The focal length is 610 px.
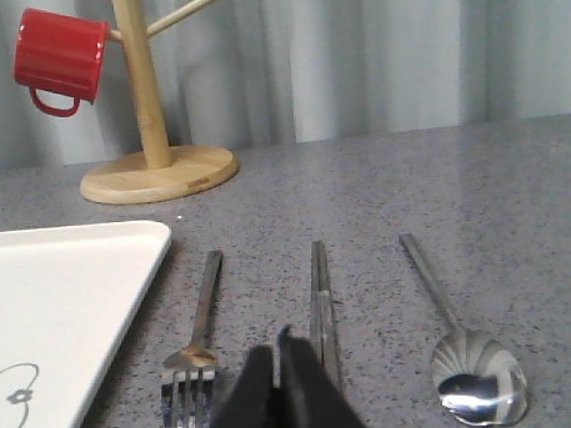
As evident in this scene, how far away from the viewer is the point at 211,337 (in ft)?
1.046

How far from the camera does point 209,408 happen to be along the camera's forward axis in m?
0.252

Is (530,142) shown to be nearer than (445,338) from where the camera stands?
No

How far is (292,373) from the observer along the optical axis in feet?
0.322

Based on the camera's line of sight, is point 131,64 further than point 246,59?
No

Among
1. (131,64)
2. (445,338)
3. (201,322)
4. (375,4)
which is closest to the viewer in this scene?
(445,338)

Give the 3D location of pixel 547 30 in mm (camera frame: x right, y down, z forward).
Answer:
(263, -184, 631)

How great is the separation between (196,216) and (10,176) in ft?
0.916

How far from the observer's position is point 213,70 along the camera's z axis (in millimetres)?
643

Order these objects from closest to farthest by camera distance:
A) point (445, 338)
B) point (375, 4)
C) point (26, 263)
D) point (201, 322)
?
point (445, 338)
point (201, 322)
point (26, 263)
point (375, 4)

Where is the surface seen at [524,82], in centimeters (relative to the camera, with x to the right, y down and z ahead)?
(24.8, -13.6, 65.3)

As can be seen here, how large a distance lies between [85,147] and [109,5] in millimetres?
156

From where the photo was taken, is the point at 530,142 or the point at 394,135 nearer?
the point at 530,142

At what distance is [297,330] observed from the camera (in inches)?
12.48

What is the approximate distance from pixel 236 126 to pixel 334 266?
325 millimetres

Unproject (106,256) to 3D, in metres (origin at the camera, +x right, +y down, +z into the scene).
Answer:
(-0.125, 0.030, 0.426)

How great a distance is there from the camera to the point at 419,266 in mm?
366

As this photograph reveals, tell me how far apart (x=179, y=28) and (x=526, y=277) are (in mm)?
435

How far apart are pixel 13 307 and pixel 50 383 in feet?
0.319

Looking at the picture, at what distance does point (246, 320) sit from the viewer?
0.331 metres

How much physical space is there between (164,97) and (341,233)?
1.047ft

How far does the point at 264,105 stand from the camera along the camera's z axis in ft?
2.186

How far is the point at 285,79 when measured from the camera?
0.652m
